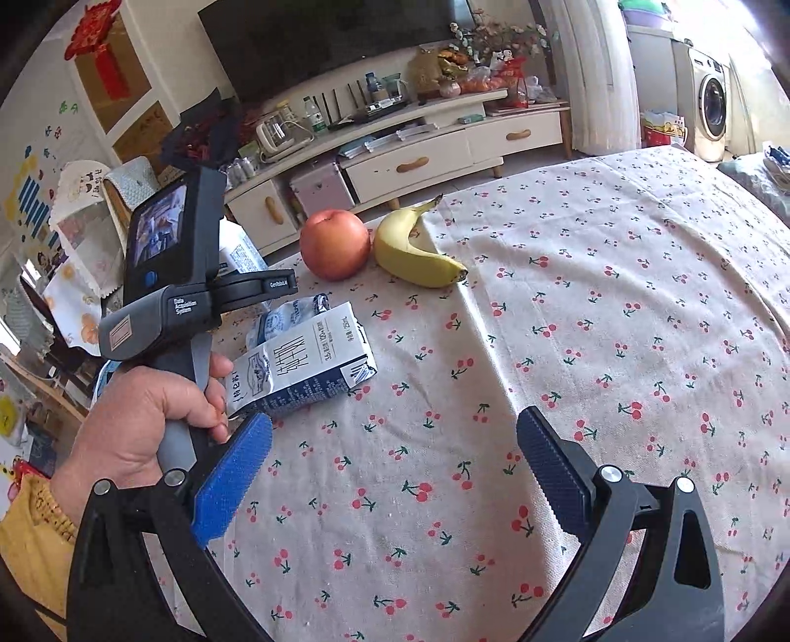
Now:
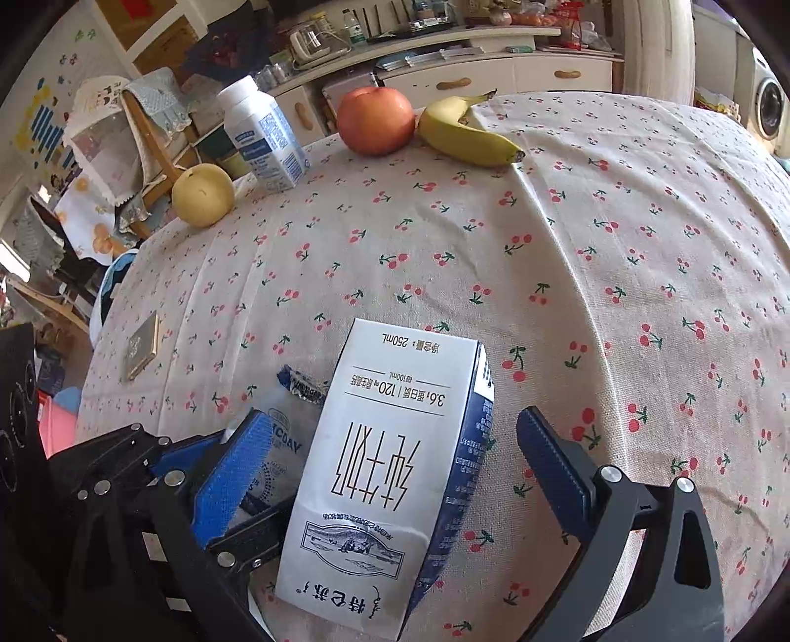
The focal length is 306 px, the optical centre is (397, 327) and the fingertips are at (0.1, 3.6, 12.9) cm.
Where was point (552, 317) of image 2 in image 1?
[491, 433]
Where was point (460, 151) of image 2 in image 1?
[410, 275]
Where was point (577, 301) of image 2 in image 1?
[511, 418]
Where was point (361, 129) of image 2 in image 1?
[320, 258]
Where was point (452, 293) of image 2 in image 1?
[408, 420]
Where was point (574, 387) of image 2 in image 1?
[511, 489]
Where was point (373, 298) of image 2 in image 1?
[344, 428]
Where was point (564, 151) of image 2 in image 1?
[506, 254]
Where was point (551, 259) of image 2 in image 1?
[490, 380]
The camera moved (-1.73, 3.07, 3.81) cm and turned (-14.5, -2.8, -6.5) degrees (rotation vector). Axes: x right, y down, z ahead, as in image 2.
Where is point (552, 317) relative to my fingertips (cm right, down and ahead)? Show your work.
In image 1: (491, 433)
Lens distortion: too large to triangulate
Depth by eye ≈ 13.7 cm
Right of the camera ≈ 7.7 cm
Down from the camera ≈ -0.5 cm
From the fingertips = (right, down, depth) − fingertips = (7.7, -0.5, 13.7) − (0.1, 3.6, 12.9) = (7.6, -4.1, 0.8) cm
Between the fingers? no
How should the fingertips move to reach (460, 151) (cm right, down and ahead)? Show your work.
In image 1: (410, 275)
Lens distortion: too large to triangulate
Depth by eye ≈ 21.2 cm
Right of the camera ≈ 5.1 cm
Down from the camera ≈ -14.1 cm
From the fingertips = (right, down, depth) − fingertips = (5.1, -14.1, 21.2) − (0.1, 3.6, 12.9) = (5.0, -17.7, 8.3) cm
Between the fingers? no
